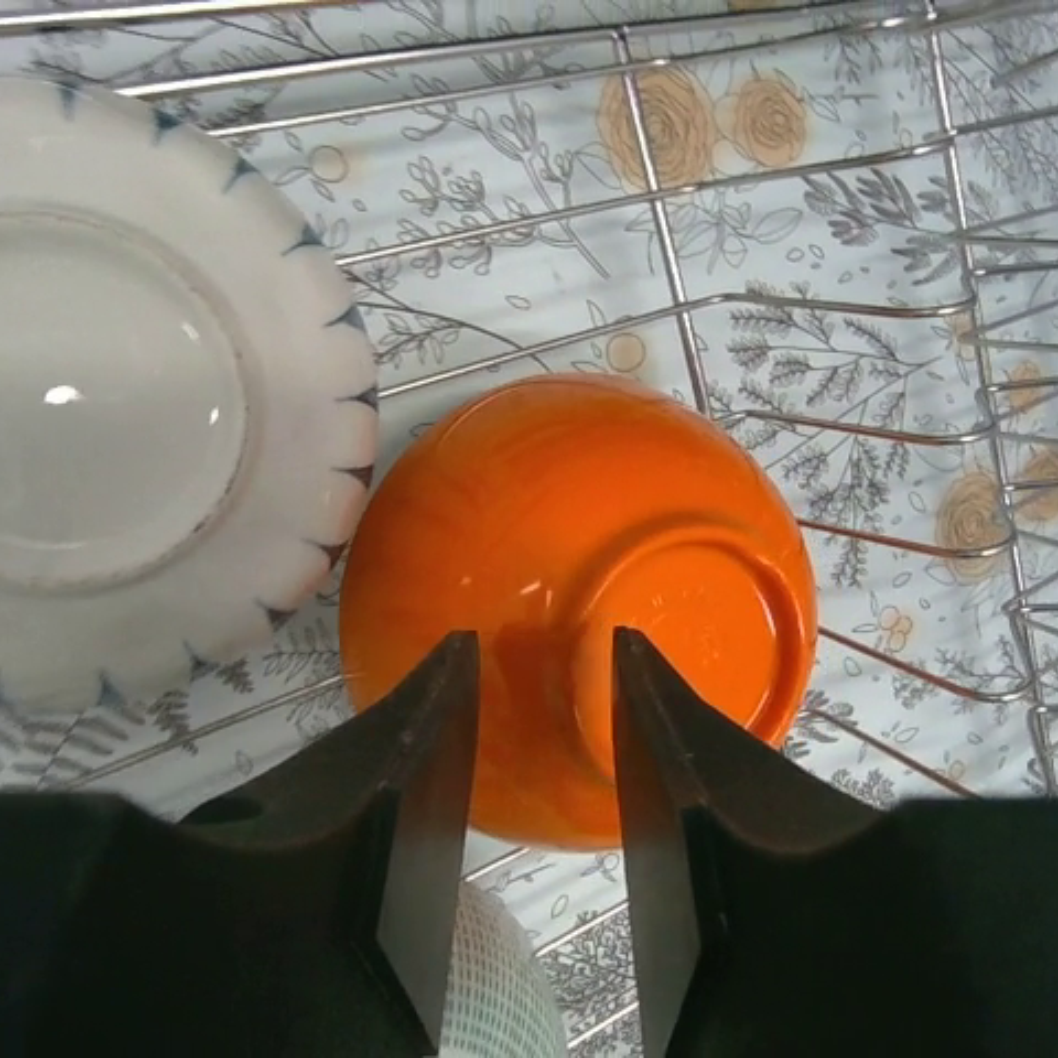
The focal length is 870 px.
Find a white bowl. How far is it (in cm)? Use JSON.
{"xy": [113, 362], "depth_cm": 12.7}
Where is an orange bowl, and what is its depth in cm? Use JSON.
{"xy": [574, 508], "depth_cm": 15.6}
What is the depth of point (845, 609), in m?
0.293
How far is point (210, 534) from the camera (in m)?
0.140
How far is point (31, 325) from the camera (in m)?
0.120
